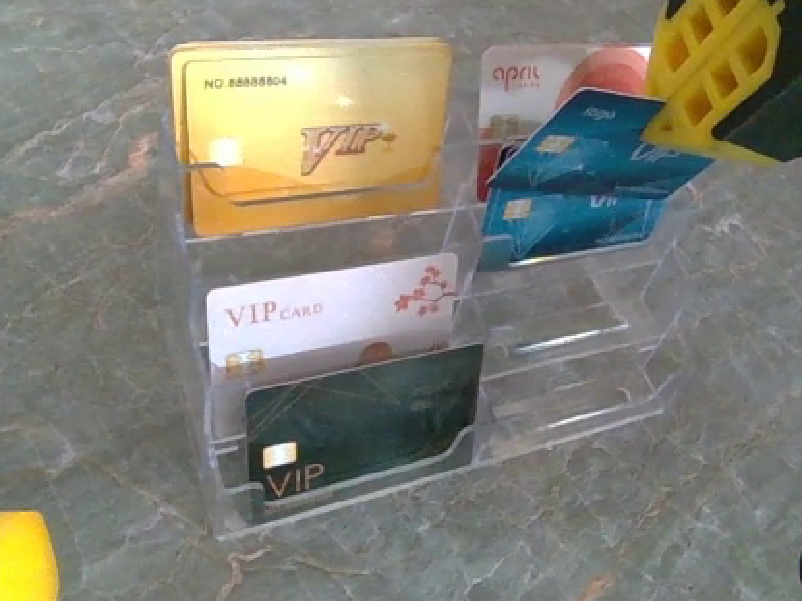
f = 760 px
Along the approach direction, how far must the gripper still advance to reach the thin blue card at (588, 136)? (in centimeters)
16.7 cm

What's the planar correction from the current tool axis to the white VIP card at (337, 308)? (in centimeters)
Left: 2.8 cm and down: 4.7 cm

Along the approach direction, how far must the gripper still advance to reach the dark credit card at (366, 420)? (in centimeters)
14.0 cm

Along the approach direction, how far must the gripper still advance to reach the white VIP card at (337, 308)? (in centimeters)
14.6 cm

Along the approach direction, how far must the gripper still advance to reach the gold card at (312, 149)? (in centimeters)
16.4 cm

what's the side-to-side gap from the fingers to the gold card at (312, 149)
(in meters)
Left: 0.036 m

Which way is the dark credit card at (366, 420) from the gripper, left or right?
Left

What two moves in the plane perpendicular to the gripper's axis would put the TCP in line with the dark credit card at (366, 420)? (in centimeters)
Left: 1.9 cm and down: 8.7 cm

